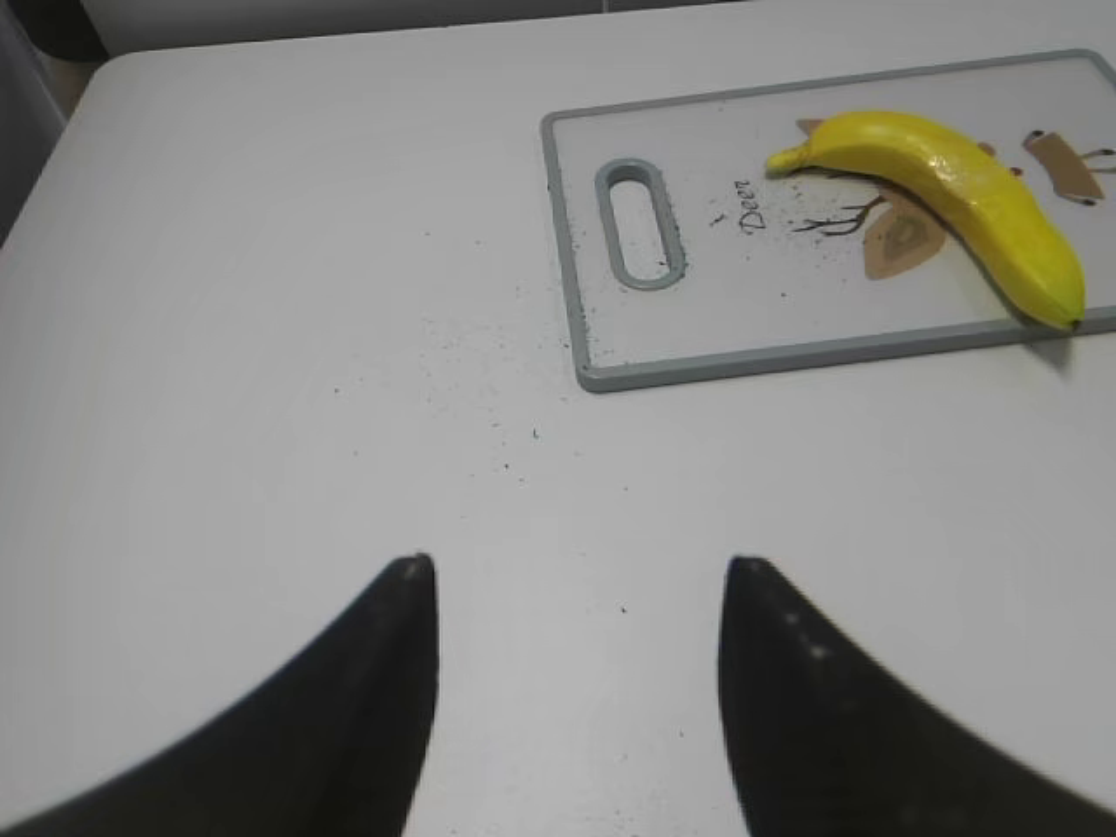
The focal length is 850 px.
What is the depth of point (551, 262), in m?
0.480
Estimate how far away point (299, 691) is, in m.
0.082
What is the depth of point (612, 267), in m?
0.470
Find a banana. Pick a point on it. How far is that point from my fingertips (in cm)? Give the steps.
Where the fingertips would meet: pixel (578, 624), depth ≈ 12.0 cm
Banana: pixel (912, 152), depth ≈ 46.5 cm
Ahead = object depth - fingertip depth = 46.5 - 12.0 = 34.5 cm
Right of the fingertips ≈ 18.7 cm
Down from the fingertips ≈ -16.2 cm
Total distance = √(ahead² + right² + down²) = √(34.5² + 18.7² + (-16.2)²) = 42.5 cm
